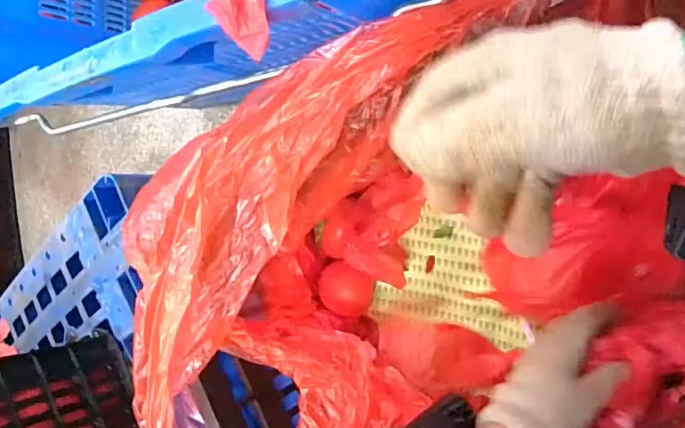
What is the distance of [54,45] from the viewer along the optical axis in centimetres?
53.1

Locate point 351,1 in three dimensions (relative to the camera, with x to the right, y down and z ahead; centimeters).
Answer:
(0.7, -14.0, 34.3)

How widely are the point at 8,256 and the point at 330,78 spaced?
91.3cm

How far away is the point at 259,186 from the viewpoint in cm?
40.4

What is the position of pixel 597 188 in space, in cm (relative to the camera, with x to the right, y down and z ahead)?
(20.5, -2.0, 40.5)

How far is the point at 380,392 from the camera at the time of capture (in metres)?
0.479

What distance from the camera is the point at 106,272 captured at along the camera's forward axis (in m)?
0.648

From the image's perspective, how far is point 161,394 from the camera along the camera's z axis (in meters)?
0.409

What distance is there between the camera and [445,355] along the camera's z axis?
49.8 cm

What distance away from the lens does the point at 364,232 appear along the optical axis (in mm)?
510

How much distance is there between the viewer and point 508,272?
427 millimetres

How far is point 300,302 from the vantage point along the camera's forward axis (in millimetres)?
557

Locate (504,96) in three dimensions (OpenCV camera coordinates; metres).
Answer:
(0.060, -0.043, 0.193)
